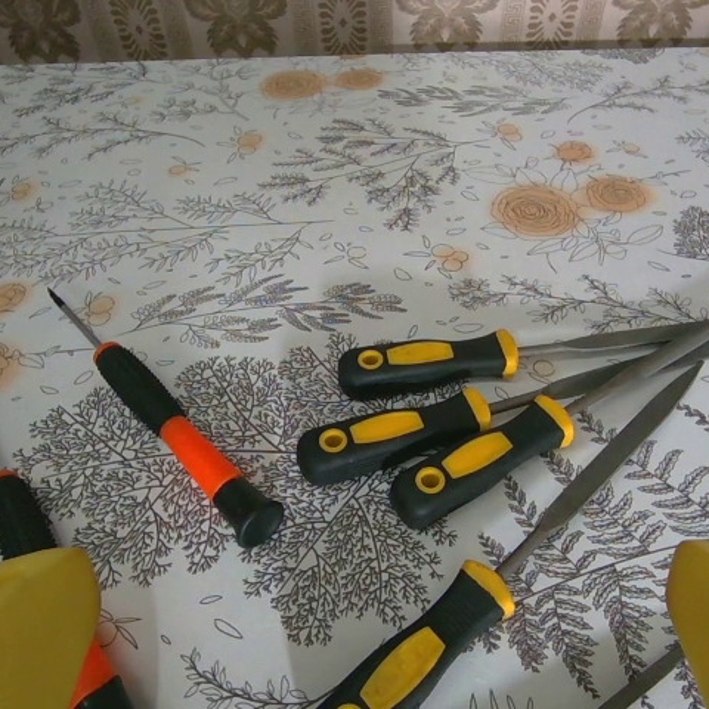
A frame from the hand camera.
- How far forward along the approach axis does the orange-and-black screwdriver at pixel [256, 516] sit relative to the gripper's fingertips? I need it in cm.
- 5.5 cm
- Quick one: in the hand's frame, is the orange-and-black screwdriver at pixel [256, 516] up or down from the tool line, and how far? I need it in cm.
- down: 3.5 cm
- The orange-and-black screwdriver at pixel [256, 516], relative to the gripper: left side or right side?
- left
